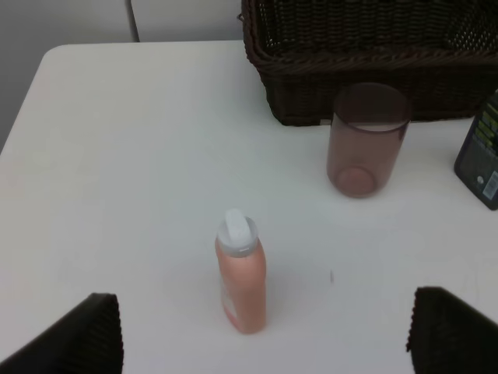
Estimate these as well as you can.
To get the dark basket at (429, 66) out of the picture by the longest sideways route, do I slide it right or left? Left.
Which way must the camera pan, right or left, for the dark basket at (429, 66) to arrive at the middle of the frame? Right.
